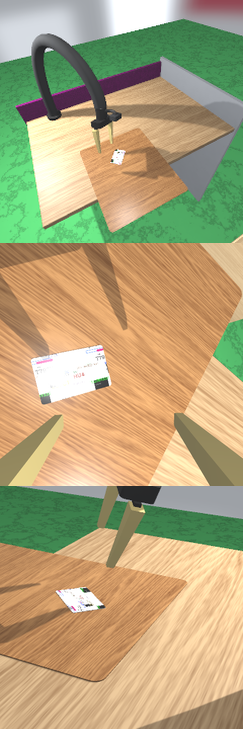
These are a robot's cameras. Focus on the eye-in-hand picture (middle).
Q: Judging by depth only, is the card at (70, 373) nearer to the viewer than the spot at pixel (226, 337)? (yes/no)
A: Yes.
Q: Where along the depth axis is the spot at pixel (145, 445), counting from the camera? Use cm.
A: 25 cm.
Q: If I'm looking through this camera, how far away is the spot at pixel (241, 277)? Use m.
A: 0.55 m.
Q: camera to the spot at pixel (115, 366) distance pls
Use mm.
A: 242 mm.
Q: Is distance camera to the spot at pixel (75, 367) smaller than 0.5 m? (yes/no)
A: Yes.
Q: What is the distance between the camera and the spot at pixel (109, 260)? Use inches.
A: 10 in.
